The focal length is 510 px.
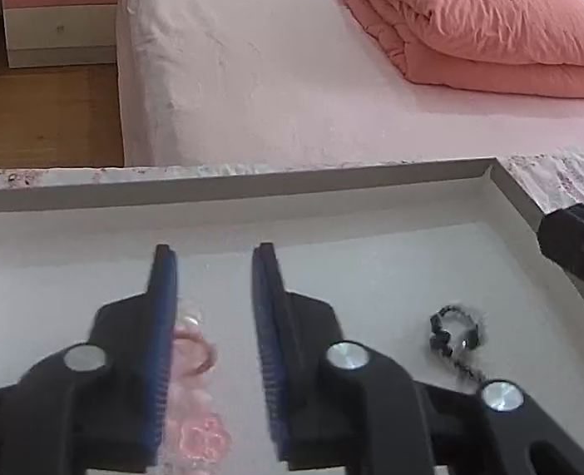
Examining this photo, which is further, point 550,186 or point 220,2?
point 220,2

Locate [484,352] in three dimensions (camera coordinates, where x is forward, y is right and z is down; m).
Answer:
(0.253, 0.102, 0.063)

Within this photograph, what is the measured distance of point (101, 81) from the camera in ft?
5.369

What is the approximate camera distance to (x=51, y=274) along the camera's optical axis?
0.765 feet

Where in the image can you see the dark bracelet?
(457, 338)

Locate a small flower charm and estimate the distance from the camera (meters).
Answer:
[186,425], 0.192 meters

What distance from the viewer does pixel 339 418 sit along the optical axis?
7.6 centimetres

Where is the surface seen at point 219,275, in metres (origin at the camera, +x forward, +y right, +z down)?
(0.258, -0.036, 0.020)

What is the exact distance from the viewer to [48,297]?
0.224 meters

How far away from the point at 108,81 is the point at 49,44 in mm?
266

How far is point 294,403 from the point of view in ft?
0.254

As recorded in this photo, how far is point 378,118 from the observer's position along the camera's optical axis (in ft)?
3.247

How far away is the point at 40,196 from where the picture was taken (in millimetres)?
232

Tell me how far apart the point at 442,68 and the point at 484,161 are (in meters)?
0.863

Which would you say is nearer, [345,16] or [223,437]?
[223,437]

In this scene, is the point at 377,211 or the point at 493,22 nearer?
the point at 377,211

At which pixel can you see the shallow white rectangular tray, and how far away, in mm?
(216, 193), 267 mm

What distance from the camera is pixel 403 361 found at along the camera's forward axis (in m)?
0.241

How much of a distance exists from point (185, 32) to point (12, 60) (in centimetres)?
91.0

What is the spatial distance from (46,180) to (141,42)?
935 millimetres
